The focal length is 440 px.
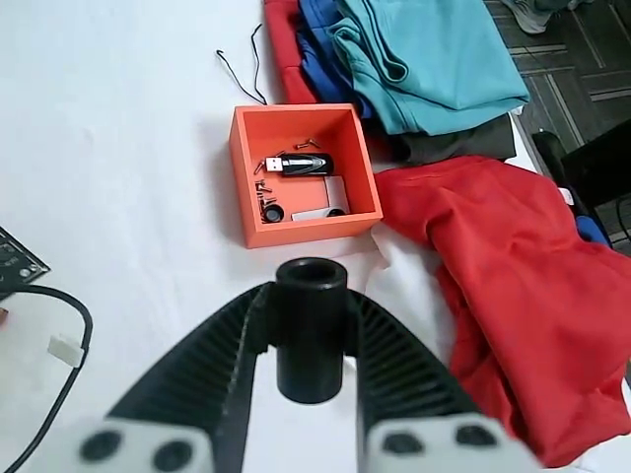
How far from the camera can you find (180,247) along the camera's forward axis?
1.122 ft

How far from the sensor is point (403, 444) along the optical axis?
0.251ft

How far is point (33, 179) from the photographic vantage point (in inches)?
12.86

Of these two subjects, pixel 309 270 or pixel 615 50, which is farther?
pixel 615 50

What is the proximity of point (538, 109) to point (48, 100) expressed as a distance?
1517mm

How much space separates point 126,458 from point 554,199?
0.414 m

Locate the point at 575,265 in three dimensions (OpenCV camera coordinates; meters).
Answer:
(0.195, 0.022, 0.348)

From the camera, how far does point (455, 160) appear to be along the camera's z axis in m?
0.409

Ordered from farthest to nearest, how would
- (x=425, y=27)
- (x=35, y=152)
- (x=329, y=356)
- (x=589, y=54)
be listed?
1. (x=589, y=54)
2. (x=425, y=27)
3. (x=35, y=152)
4. (x=329, y=356)

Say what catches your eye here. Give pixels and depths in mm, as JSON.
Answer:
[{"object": "black cylindrical sleeve", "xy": [310, 340], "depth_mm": 133}, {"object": "teal cloth", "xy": [424, 49], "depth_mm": 390}]

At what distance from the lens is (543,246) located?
36.7 cm

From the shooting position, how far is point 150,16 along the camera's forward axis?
1.286 ft

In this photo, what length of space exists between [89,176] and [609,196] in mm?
1363

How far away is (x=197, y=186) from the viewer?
0.360 m

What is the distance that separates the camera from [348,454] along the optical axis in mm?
329

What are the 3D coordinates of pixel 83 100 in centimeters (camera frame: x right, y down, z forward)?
(-19.2, -10.9, 35.4)

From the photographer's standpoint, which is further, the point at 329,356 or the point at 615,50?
the point at 615,50

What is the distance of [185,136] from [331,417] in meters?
0.252
